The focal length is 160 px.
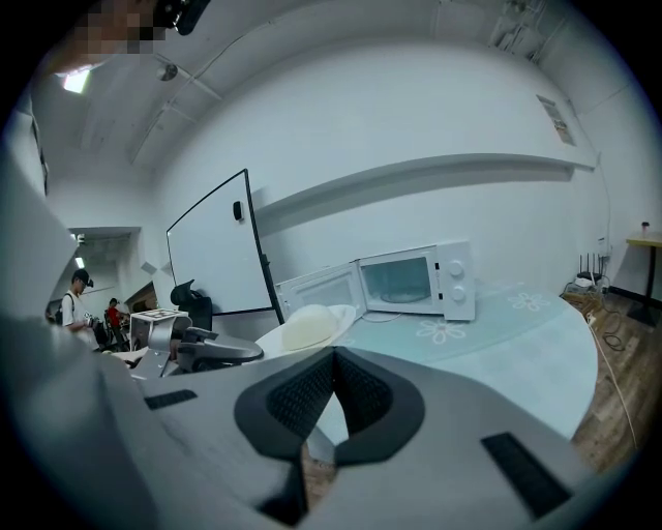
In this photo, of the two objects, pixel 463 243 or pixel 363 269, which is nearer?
pixel 463 243

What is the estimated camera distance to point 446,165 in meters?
0.820

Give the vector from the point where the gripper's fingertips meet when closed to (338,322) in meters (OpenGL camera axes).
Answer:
(0.015, -0.025, -0.103)

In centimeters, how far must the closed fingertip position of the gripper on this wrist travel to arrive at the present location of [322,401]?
4.1

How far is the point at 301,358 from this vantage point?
0.085 meters

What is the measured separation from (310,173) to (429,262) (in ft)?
2.808

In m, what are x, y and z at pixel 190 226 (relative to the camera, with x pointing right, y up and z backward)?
(-1.208, 0.344, -1.039)

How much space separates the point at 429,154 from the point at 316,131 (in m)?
0.748

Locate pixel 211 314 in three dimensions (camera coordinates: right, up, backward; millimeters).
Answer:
(-871, -342, -933)

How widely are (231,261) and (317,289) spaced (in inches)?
29.43

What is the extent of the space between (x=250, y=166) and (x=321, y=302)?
1.166 metres

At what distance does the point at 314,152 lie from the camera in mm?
883

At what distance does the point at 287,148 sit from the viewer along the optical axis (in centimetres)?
92.4

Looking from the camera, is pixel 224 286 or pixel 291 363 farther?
pixel 224 286

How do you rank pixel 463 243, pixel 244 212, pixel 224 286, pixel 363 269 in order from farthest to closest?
pixel 224 286 > pixel 244 212 > pixel 363 269 > pixel 463 243

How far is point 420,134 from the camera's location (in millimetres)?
718

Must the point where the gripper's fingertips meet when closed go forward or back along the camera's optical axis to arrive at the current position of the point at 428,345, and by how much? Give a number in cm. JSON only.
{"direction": "forward", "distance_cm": 27.3}

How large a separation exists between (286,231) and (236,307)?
0.667 meters

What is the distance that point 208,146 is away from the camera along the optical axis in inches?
44.05

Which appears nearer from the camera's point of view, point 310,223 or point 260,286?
point 260,286

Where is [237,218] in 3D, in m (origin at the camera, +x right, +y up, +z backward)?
(-0.599, 0.299, -0.870)

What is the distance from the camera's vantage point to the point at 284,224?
1.144m

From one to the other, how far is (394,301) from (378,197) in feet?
2.304

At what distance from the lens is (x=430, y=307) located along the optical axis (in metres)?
0.504

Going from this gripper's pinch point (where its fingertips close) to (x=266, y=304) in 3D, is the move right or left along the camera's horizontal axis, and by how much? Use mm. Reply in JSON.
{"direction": "left", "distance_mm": 405}

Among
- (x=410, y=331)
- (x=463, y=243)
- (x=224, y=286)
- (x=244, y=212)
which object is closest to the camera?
(x=463, y=243)

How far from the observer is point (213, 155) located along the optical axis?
1102mm
